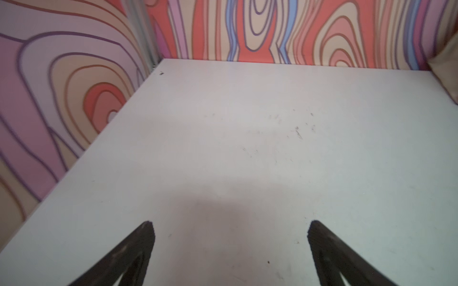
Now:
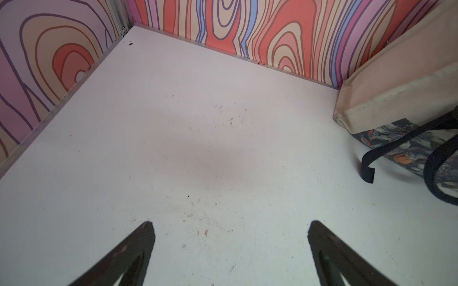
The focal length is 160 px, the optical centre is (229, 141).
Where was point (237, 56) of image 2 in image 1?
[277, 64]
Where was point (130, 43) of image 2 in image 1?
[161, 73]
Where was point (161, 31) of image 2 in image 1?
[190, 59]
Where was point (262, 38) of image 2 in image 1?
[305, 36]
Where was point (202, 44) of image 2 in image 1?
[235, 61]
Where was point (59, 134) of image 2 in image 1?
[80, 183]
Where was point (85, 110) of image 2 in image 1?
[113, 149]
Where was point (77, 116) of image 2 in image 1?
[104, 157]
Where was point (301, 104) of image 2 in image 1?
[385, 97]
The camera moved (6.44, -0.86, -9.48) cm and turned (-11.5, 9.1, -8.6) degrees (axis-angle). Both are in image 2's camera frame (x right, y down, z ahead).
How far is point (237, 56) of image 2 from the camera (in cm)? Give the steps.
Match in image 1: (277, 64)
Lens distortion: small, but non-square pixels can throw off triangulation
Estimated depth ~ 47.5 cm
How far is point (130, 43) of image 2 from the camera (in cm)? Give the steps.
Match in image 1: (161, 73)
Lens distortion: small, but non-square pixels can throw off triangulation
Estimated depth ~ 39.0 cm
